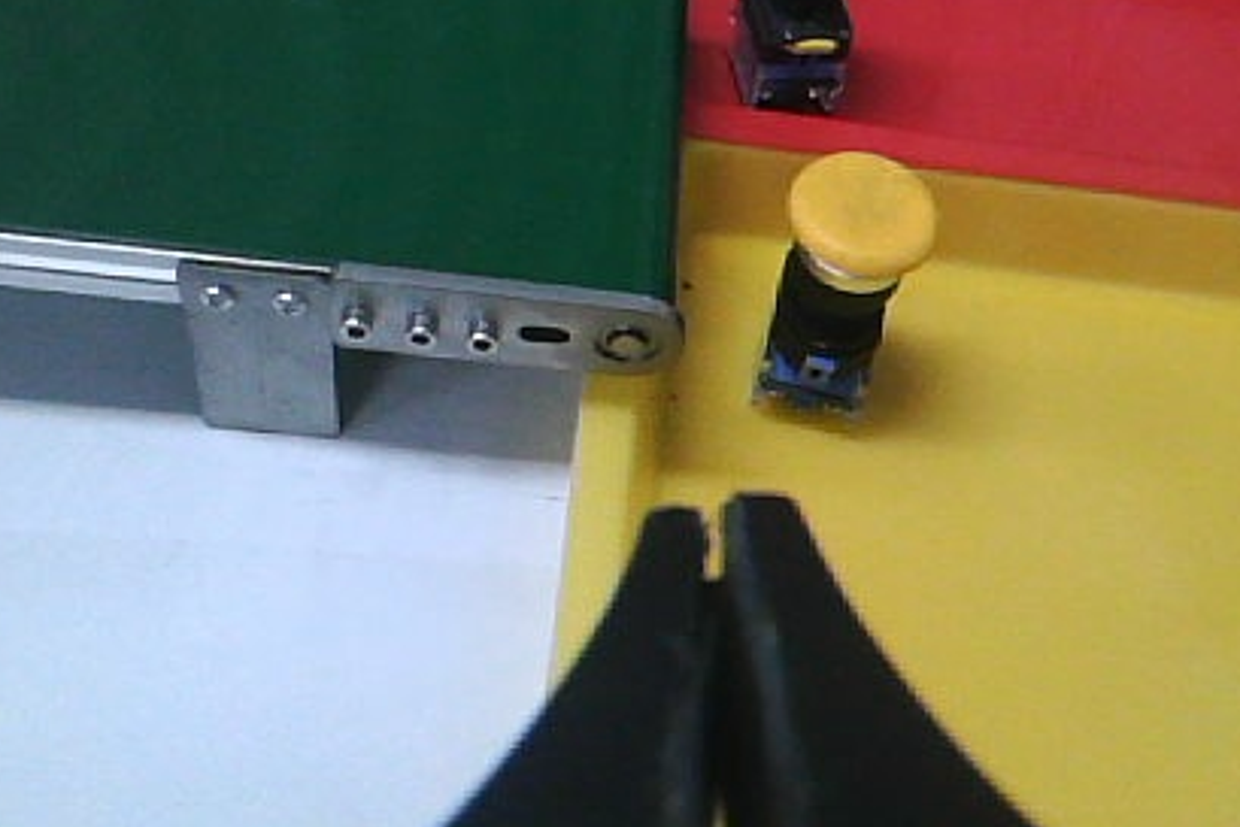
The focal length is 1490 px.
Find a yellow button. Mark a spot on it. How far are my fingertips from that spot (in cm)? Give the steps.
Where the fingertips would meet: at (756, 622), depth ~ 11.7 cm
Yellow button: at (859, 204), depth ~ 36.3 cm
Ahead = object depth - fingertip depth = 36.3 - 11.7 = 24.6 cm
Right of the fingertips ~ 3.1 cm
Down from the fingertips ~ -3.4 cm
Total distance = sqrt(ahead**2 + right**2 + down**2) = sqrt(24.6**2 + 3.1**2 + (-3.4)**2) = 25.0 cm
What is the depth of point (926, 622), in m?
0.378
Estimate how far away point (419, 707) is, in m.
0.346
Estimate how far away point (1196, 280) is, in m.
0.457
